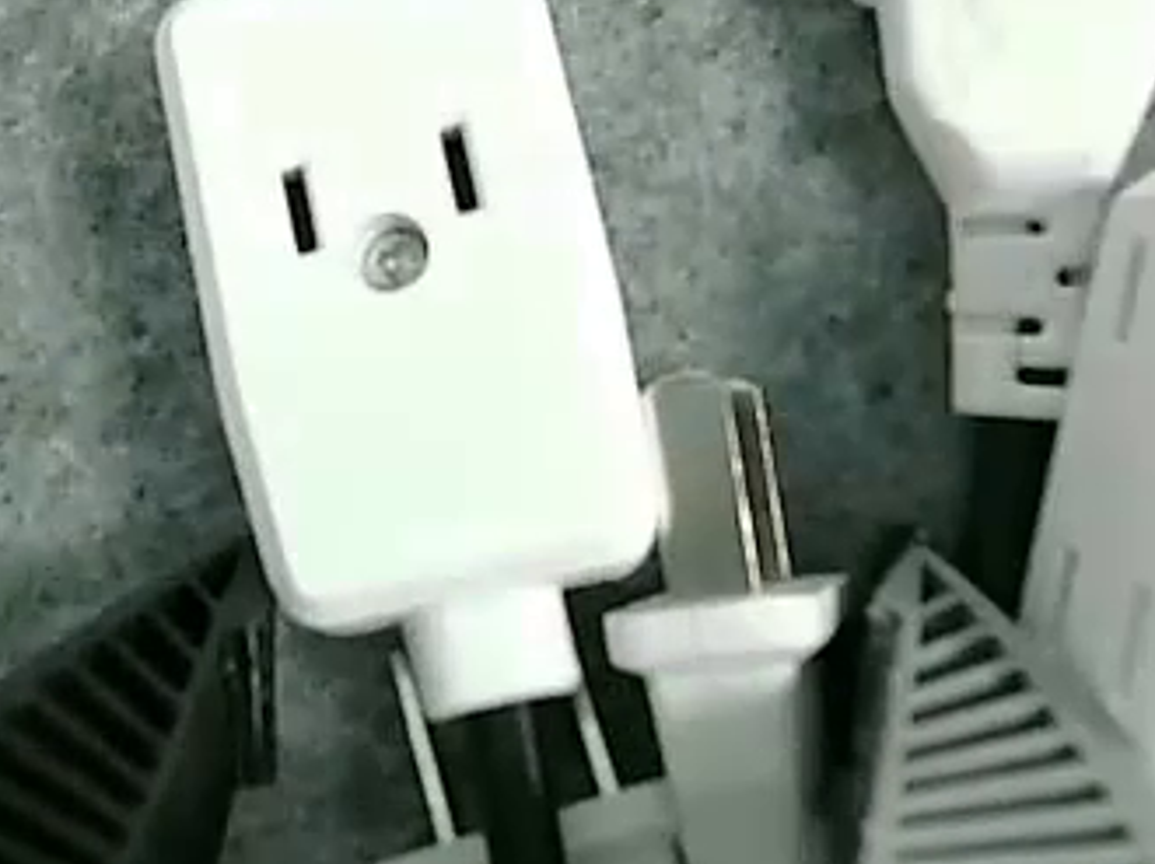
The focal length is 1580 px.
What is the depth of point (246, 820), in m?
0.12
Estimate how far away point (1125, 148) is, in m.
0.10
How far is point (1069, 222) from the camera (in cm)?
10.4
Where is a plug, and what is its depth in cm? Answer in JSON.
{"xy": [1020, 5], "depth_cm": 10.5}
